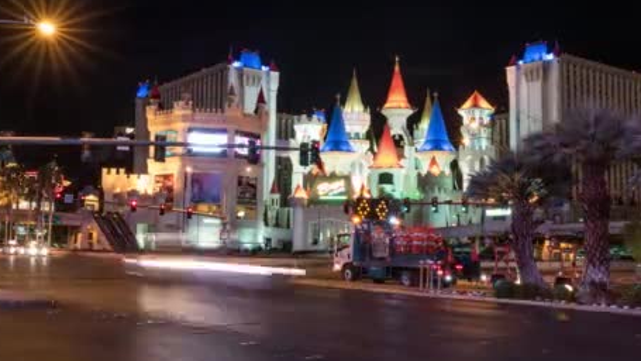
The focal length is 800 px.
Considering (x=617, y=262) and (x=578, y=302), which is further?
(x=617, y=262)

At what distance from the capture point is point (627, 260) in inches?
3038

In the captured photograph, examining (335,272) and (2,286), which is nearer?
(2,286)

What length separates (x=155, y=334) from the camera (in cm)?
1397

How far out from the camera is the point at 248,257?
6394 cm

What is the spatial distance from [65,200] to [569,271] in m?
25.3

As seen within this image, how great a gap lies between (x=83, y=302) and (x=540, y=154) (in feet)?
48.3

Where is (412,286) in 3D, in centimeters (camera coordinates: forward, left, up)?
(3135, -354, -412)

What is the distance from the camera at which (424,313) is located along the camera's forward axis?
19750mm

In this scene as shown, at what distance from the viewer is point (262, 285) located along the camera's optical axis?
30.4 metres

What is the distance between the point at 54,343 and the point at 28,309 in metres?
6.25

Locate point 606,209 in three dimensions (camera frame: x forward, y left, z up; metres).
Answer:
(24.61, -8.63, -0.87)

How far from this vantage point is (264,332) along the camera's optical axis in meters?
14.8

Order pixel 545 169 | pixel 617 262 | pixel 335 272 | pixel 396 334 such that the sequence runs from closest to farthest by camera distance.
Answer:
pixel 396 334, pixel 545 169, pixel 335 272, pixel 617 262

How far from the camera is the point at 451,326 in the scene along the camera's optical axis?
16.7 m

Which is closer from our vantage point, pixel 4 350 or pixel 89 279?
pixel 4 350

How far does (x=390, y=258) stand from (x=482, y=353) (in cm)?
2058

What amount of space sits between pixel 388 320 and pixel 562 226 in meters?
60.6

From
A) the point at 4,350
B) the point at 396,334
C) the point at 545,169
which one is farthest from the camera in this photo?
the point at 545,169

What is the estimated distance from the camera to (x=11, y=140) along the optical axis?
2333 cm

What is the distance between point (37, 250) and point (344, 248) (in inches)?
1458

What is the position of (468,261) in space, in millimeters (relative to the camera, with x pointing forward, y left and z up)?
(35910, -6545, -3587)

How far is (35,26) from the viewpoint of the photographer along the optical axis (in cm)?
2367
